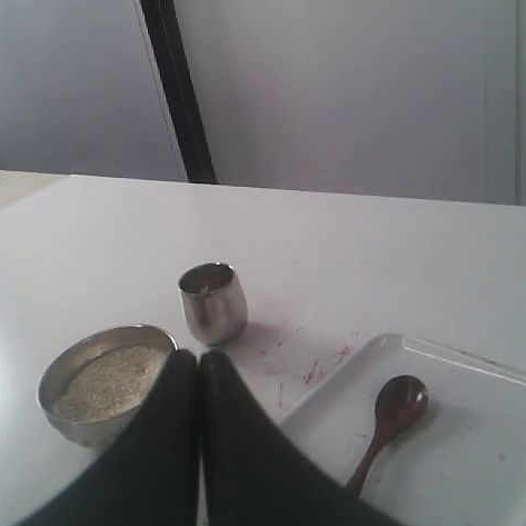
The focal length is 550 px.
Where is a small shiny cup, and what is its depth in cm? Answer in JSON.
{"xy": [214, 303], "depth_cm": 61.2}
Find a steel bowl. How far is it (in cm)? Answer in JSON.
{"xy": [112, 339], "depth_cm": 59.0}
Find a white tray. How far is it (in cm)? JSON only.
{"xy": [468, 472], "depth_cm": 42.5}
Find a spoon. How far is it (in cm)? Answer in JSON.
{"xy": [402, 399], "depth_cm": 47.5}
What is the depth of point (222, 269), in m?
0.648
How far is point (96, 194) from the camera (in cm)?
125.0
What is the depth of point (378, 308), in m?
0.634
